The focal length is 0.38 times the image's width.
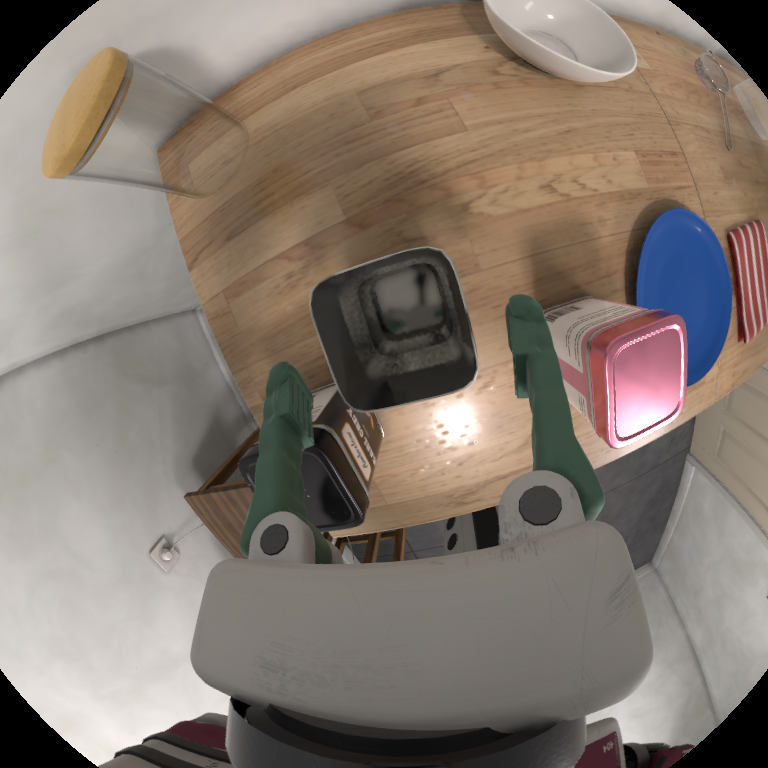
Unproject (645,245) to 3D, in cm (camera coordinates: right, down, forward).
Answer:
(24.2, -12.8, 16.6)

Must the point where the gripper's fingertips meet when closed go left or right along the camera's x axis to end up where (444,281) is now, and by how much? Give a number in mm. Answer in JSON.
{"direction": "right", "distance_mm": 35}

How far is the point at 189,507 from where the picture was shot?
2.562ft

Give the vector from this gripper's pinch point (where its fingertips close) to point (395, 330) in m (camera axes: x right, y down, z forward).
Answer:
(0.002, -0.031, 0.111)

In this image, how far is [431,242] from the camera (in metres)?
0.218

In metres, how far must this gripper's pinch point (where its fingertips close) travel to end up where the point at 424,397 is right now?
0.029

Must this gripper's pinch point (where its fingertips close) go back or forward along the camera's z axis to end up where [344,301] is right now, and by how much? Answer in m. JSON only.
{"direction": "forward", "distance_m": 0.060}

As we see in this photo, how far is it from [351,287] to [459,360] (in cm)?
9.9

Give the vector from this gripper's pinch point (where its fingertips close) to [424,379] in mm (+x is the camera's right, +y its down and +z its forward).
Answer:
(17, 12, 38)

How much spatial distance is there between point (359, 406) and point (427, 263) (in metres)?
0.139

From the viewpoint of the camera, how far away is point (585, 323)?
0.156m

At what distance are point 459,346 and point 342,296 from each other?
88 millimetres

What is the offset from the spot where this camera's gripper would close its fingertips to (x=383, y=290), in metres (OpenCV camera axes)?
(-0.008, -0.064, 0.100)

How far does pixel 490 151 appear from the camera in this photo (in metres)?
0.179

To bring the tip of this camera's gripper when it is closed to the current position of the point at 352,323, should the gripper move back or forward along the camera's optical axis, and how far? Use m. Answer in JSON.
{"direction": "forward", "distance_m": 0.069}

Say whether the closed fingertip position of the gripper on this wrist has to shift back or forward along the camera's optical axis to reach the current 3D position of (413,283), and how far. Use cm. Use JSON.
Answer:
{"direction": "forward", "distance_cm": 9.4}

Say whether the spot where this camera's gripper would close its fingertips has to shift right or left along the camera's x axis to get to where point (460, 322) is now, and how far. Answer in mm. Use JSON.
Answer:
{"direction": "right", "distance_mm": 38}

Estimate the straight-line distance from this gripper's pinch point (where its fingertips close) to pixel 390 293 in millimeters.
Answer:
117

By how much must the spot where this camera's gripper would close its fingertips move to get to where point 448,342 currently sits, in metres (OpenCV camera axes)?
(0.046, -0.019, 0.098)

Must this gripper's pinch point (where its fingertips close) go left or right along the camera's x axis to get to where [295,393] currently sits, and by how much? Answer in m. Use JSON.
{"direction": "left", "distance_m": 0.047}
